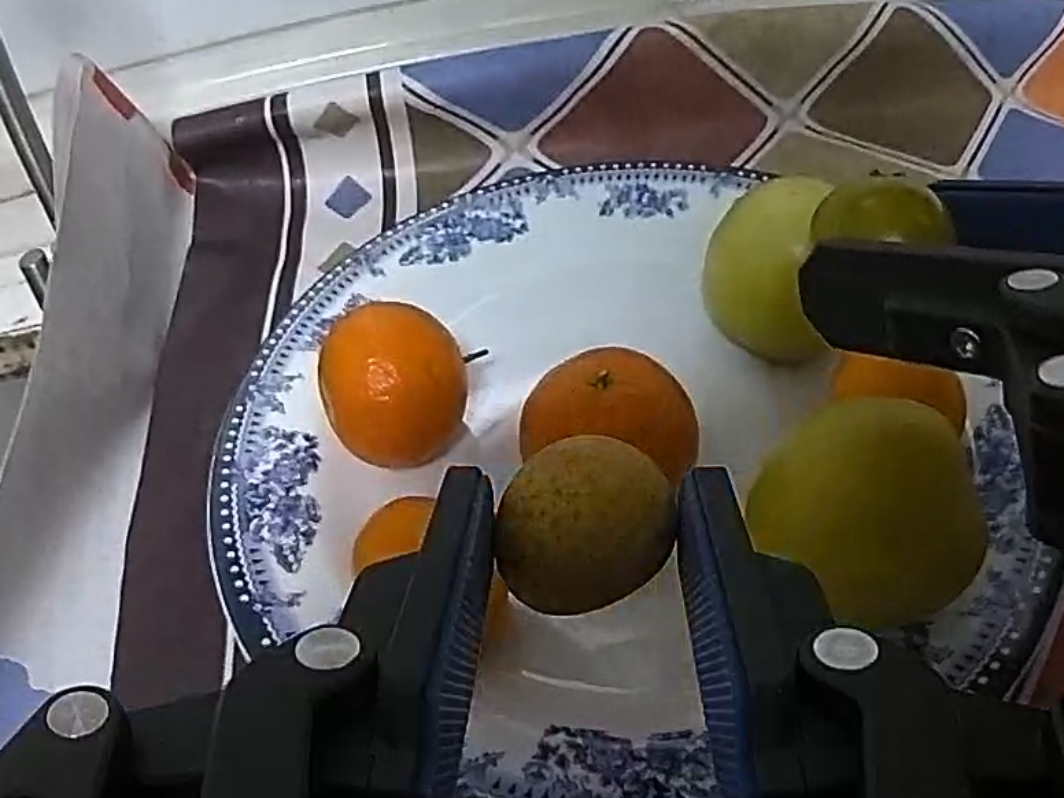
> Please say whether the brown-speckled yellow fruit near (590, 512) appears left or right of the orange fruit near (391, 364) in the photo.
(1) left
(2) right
2
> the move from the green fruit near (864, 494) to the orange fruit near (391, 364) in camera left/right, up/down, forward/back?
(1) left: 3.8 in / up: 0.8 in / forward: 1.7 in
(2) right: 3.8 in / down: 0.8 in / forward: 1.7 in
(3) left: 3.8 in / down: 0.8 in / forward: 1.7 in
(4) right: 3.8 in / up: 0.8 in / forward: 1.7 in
1
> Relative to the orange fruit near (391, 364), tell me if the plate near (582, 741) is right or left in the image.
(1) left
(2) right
2
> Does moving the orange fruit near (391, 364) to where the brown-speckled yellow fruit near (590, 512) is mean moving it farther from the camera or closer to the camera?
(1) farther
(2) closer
2
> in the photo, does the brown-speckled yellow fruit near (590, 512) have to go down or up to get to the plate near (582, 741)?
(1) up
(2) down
2
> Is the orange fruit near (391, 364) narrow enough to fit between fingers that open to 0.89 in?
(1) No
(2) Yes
1
